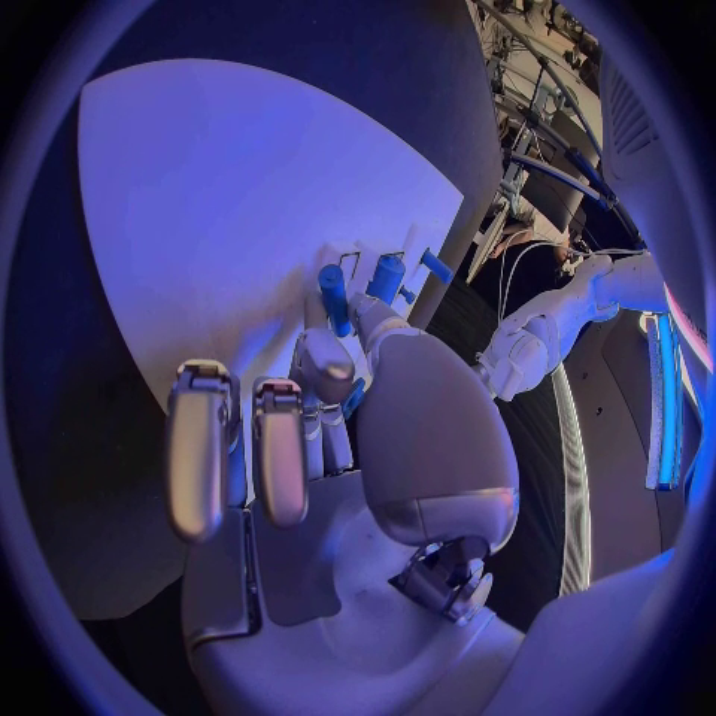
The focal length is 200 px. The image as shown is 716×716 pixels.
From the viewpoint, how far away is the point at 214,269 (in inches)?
2.79

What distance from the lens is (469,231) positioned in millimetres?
434

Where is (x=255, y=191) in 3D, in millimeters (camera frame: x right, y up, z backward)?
(-40, 54, -66)

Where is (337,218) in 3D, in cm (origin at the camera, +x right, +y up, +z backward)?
(-0.8, 6.6, -10.9)

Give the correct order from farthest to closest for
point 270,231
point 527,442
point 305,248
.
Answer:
point 527,442, point 305,248, point 270,231

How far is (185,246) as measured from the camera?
56mm

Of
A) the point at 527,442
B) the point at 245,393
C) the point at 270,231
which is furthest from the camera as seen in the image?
the point at 527,442

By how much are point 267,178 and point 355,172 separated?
5.4 cm

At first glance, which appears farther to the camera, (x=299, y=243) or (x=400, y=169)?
(x=400, y=169)

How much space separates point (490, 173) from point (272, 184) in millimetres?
482

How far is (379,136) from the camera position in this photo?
91 millimetres

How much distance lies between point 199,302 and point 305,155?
0.070 m

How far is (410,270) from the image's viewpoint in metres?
0.240

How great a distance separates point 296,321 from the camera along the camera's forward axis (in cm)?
13.4

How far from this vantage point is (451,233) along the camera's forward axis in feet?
1.008

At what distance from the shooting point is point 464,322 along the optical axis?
1765 mm

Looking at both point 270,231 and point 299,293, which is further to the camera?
point 299,293

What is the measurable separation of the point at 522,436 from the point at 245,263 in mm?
2040

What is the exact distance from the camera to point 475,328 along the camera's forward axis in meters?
1.770

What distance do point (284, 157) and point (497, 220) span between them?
1792mm

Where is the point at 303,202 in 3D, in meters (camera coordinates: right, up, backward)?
(-0.024, 0.061, -0.086)

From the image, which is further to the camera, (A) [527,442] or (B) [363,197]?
(A) [527,442]
